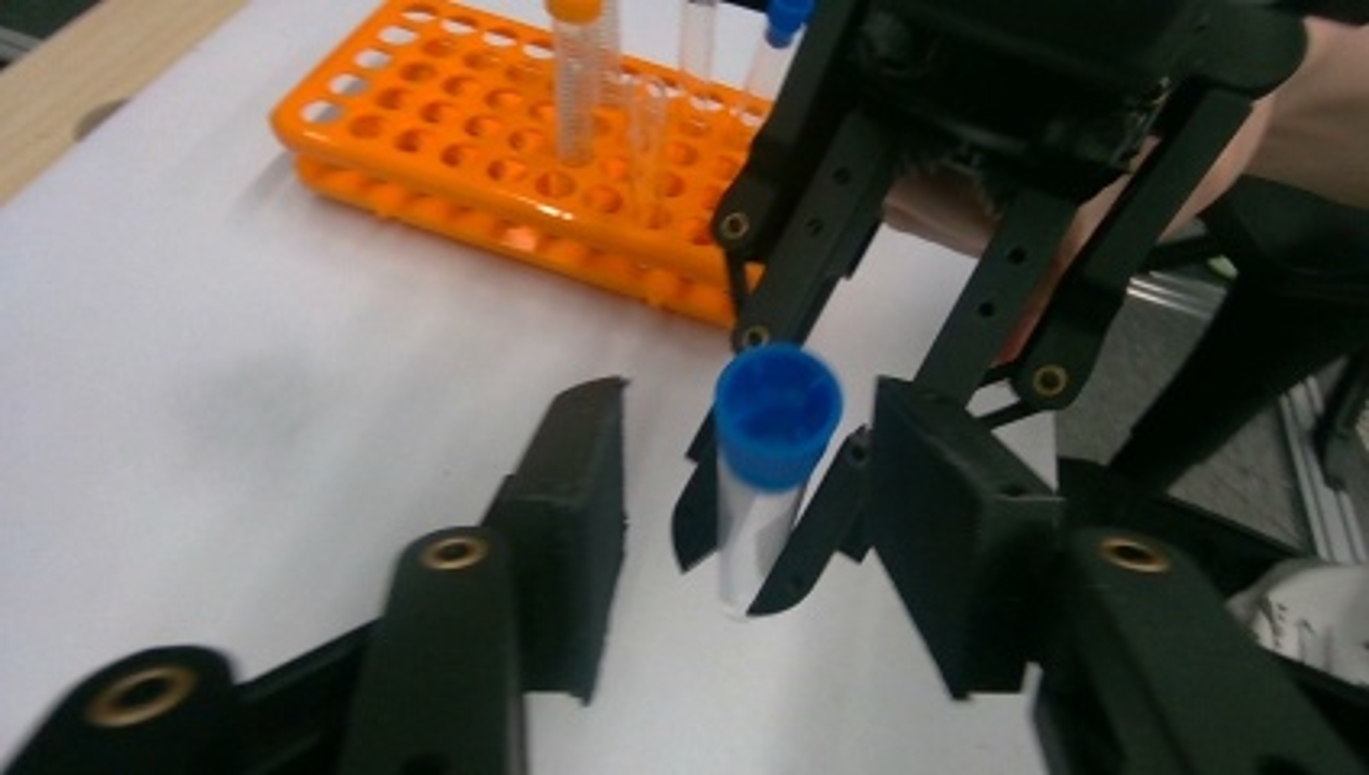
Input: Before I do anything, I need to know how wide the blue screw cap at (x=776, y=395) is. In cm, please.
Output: 1.6 cm
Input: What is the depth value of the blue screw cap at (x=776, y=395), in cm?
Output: 9.7 cm
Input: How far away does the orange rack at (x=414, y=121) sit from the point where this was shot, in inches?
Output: 12.5 in
